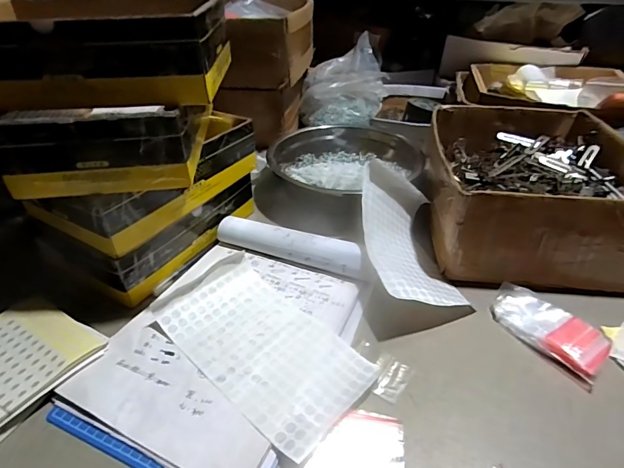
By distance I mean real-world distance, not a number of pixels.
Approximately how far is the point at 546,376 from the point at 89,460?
1.386 ft

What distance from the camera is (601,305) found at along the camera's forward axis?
49.4cm

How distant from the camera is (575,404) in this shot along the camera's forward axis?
0.386 m

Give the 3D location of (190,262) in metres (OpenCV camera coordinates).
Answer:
(-0.158, 0.038, 0.538)

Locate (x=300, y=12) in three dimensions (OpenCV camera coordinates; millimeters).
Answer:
(-21, -404, 756)

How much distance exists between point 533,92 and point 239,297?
719 mm

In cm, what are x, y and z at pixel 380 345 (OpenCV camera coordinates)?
(7.4, 11.9, 44.4)

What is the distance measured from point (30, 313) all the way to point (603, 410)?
0.575 metres

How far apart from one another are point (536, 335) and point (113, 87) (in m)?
0.482

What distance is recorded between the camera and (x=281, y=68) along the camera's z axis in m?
0.731

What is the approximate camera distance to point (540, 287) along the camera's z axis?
1.667ft

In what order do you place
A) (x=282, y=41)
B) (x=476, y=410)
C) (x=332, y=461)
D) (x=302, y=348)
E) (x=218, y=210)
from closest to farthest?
1. (x=332, y=461)
2. (x=476, y=410)
3. (x=302, y=348)
4. (x=218, y=210)
5. (x=282, y=41)

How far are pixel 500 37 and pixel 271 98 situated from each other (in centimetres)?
57.1

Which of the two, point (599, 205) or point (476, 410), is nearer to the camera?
point (476, 410)

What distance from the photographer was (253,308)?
47.4 centimetres

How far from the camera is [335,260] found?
0.509 m

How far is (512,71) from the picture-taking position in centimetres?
87.0

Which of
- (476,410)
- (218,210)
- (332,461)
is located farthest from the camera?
(218,210)

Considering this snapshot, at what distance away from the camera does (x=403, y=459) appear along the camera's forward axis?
1.131 feet

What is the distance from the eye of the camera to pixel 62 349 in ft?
1.332

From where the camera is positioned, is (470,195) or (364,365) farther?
(470,195)

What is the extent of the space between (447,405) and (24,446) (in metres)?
0.373

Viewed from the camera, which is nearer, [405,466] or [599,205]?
[405,466]
